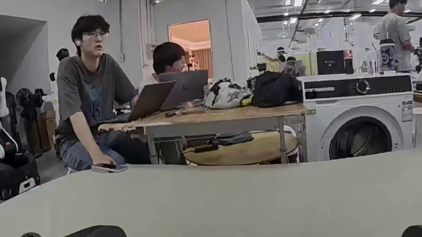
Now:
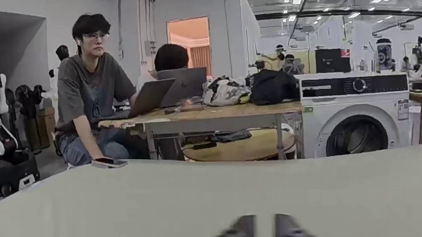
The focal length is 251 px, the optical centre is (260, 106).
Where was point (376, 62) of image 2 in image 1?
[379, 63]
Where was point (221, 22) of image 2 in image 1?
[222, 25]
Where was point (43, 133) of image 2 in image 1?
[43, 136]
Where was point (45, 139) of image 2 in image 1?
[46, 142]
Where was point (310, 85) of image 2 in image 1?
[313, 87]
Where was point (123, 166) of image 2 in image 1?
[124, 171]
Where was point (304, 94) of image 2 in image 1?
[306, 96]
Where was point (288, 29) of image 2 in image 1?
[289, 32]
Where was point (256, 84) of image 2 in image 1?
[257, 87]
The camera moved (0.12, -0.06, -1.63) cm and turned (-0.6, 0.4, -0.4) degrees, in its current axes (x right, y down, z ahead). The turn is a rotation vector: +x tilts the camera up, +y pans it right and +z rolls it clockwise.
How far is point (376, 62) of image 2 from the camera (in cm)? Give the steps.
In image 1: (379, 63)
Lens distortion: too large to triangulate
Estimated depth ≈ 124.1 cm
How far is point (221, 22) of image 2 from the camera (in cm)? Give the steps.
In image 1: (222, 25)
Lens distortion: small
With the camera's turn undone = (222, 25) rotated by (0.6, -0.4, 0.4) degrees = (221, 22)
Parallax in x = 221 - 221 = 0 px, too small to triangulate
Estimated depth ≈ 597.3 cm
